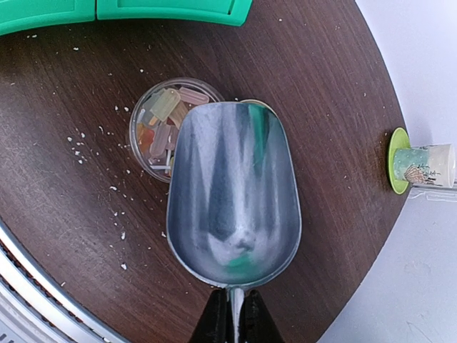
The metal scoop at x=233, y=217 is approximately 5.7 cm in width.
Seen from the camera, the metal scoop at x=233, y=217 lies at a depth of 10.4 cm.
